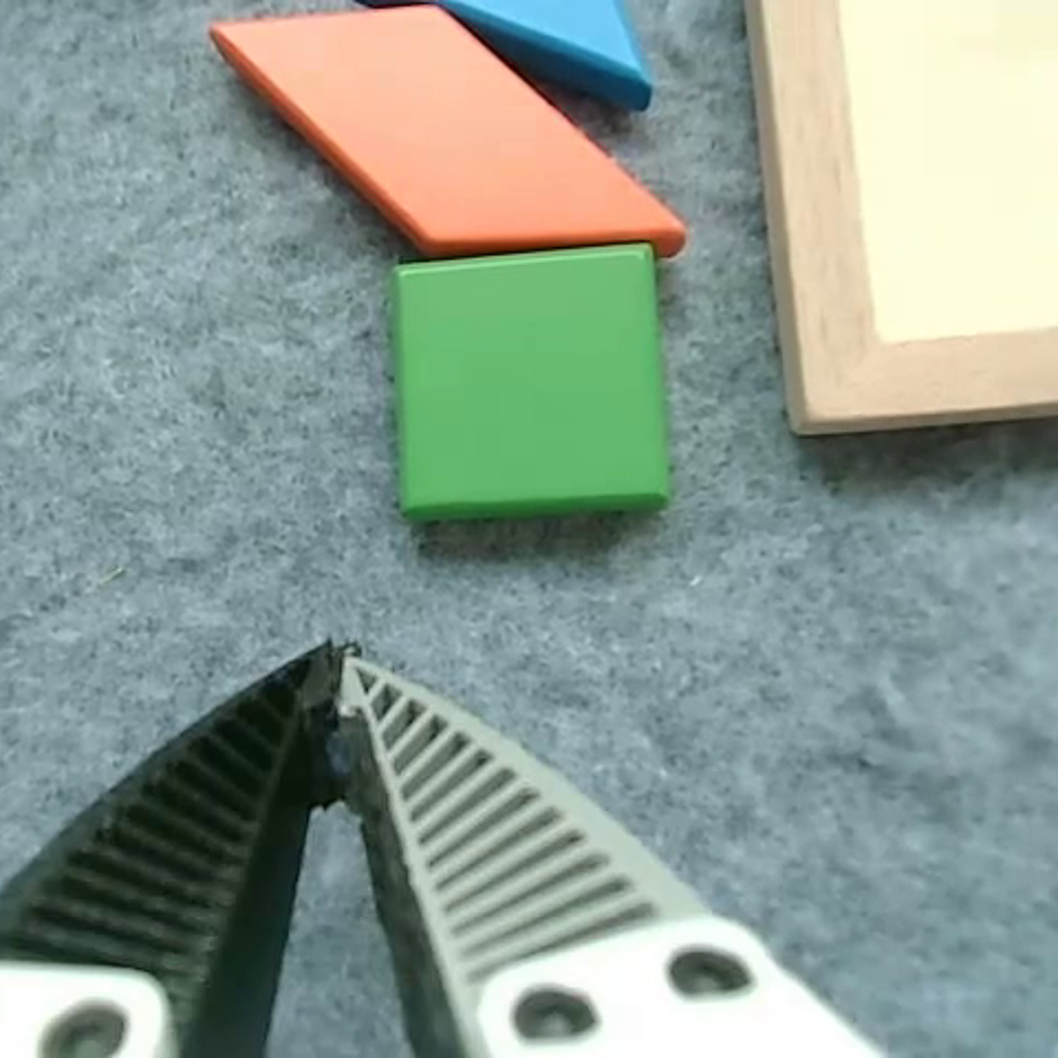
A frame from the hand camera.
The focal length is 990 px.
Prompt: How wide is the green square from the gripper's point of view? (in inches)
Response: ~1.3 in.

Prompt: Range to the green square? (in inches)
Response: ~5.1 in.

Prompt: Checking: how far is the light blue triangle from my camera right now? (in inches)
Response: ~5.3 in.

